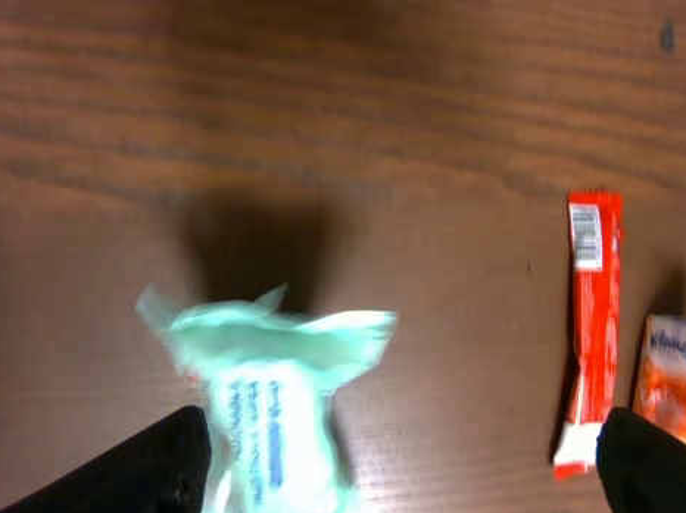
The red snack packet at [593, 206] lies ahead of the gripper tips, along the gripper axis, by 0.168 metres.
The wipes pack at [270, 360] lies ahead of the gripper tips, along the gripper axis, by 0.038 metres.
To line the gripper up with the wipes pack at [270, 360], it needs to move 0.036 metres left.
